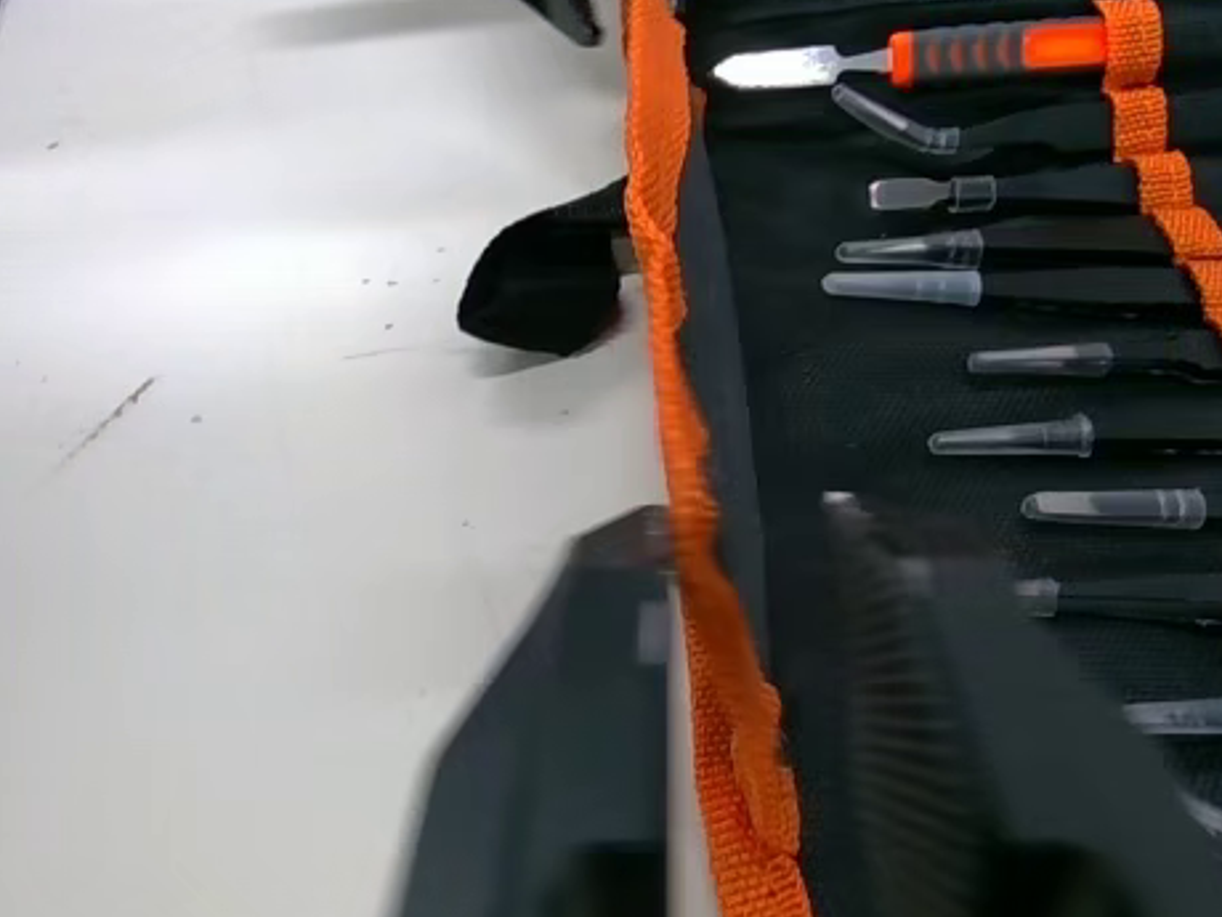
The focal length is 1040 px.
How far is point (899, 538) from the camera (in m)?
0.085
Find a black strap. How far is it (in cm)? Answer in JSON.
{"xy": [543, 283], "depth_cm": 17.0}
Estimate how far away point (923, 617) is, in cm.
7.4
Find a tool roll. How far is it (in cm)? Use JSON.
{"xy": [1159, 317], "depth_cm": 16.5}
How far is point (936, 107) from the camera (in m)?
0.193
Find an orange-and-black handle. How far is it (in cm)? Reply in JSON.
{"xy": [933, 57], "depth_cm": 19.2}
